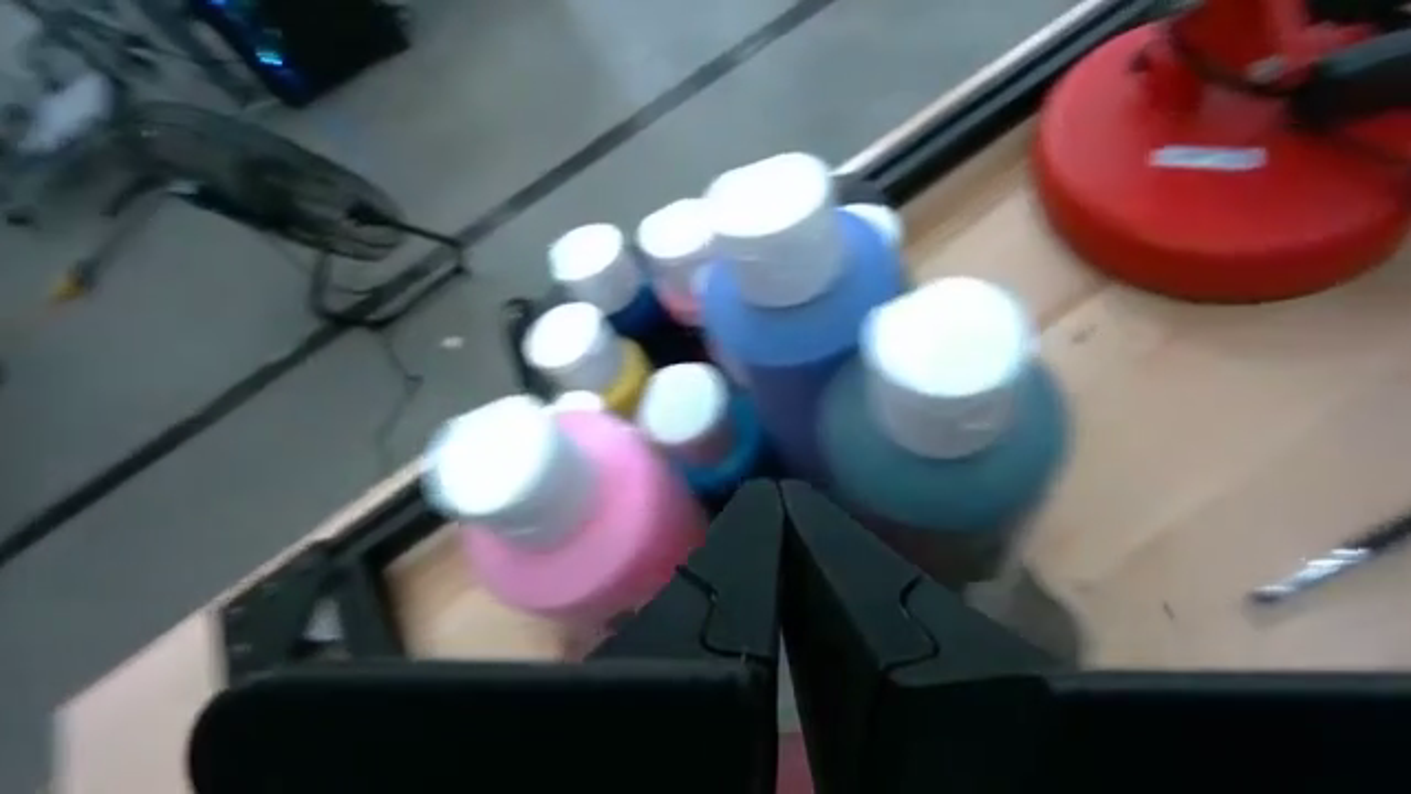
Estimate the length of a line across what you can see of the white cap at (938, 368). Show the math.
Physical size ≈ 2.4 cm
Opposite edges: (867, 368), (1024, 368)
Apparent size = 1024 - 867 = 157 px
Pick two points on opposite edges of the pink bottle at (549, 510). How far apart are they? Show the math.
Physical size ≈ 4.8 cm
Opposite edges: (478, 578), (634, 431)
Apparent size = √((634 - 478)² + (578 - 431)²) = 214 px
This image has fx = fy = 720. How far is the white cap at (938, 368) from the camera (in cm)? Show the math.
Depth = focal length · physical size / apparent size = 720 · 2.4 / 157 = 11.0 cm
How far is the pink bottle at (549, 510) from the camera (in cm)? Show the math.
Depth = focal length · physical size / apparent size = 720 · 4.8 / 214 = 16.1 cm
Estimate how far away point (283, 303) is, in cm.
176.8
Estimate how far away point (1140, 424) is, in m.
0.256
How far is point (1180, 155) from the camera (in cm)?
26.8
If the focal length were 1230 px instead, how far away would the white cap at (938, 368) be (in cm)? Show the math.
Depth = focal length · physical size / apparent size = 1230 · 2.4 / 157 = 18.8 cm
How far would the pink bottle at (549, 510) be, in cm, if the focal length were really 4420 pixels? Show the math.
Depth = focal length · physical size / apparent size = 4420 · 4.8 / 214 = 99.1 cm
